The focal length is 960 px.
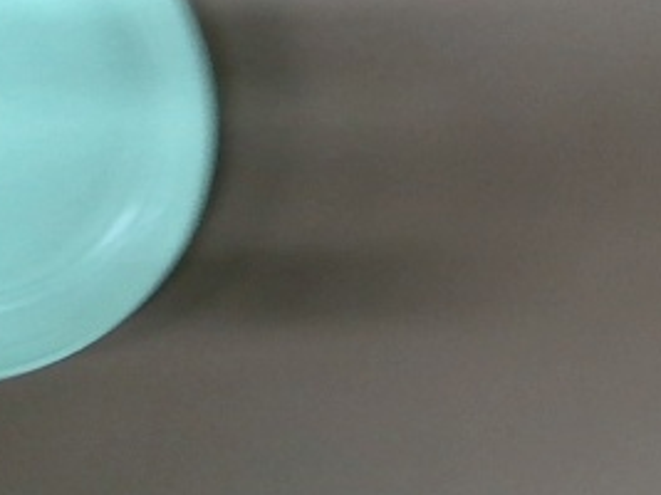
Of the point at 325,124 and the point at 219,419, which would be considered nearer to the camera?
the point at 325,124

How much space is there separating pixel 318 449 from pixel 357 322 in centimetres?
6.0

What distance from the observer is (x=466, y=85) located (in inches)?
14.08

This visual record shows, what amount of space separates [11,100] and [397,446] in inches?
8.30

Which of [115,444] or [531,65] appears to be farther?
[115,444]

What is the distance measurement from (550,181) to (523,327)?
0.208 feet

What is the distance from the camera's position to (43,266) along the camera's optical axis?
35.6 cm

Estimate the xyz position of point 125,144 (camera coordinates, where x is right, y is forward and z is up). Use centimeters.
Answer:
(-7.4, 34.4, 3.7)

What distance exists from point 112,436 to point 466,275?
0.158m

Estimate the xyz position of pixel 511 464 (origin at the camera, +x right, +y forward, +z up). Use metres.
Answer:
(0.079, 0.423, -0.094)

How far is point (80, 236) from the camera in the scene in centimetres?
35.4

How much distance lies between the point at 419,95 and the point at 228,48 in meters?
0.073

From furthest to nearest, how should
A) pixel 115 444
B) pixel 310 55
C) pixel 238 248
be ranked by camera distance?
pixel 115 444, pixel 238 248, pixel 310 55

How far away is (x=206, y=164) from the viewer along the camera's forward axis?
0.336 meters

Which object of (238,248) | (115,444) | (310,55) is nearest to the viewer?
(310,55)

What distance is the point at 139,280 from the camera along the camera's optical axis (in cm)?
34.8

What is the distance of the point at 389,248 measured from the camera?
379mm

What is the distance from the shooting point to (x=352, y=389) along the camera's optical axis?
0.400m

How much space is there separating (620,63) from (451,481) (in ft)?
0.627

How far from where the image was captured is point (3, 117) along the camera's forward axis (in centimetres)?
33.9

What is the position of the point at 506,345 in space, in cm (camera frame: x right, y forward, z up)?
(7.3, 40.1, -4.0)

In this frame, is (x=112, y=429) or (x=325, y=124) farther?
(x=112, y=429)

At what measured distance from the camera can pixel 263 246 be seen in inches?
14.69
